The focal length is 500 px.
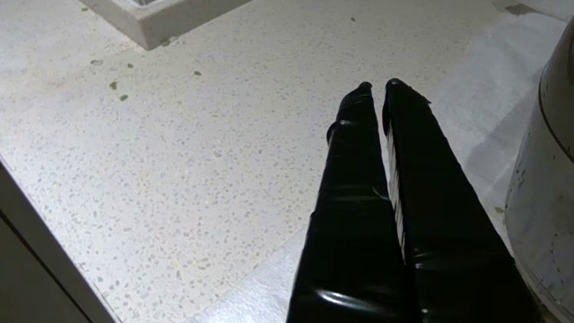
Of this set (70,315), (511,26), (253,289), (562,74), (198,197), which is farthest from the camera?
(70,315)

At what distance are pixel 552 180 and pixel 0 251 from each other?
0.61 m

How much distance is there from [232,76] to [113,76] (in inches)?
4.90

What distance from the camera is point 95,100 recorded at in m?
0.52

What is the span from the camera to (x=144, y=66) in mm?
548

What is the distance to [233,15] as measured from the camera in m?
0.60

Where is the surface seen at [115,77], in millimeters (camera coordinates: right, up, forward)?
(-176, 88, 539)

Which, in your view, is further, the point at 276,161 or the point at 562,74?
the point at 276,161

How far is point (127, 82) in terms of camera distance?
1.750 ft

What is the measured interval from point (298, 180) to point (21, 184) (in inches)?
9.23

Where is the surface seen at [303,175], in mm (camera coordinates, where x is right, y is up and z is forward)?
(15, -12, 422)

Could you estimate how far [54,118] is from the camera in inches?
19.82

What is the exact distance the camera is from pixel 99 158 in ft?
1.52

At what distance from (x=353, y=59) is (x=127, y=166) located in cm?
24.6

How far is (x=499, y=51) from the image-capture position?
19.46 inches

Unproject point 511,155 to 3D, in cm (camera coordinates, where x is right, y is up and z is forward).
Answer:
(19.3, 0.4, 40.7)

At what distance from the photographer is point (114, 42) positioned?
58.5 centimetres

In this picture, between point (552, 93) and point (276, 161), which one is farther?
point (276, 161)

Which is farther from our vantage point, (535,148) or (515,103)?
(515,103)

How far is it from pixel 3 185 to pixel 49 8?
0.23 m

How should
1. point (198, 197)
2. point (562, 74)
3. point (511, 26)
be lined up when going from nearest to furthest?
point (562, 74) → point (198, 197) → point (511, 26)

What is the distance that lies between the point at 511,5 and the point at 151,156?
0.45 meters

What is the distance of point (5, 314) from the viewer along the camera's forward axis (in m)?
0.68
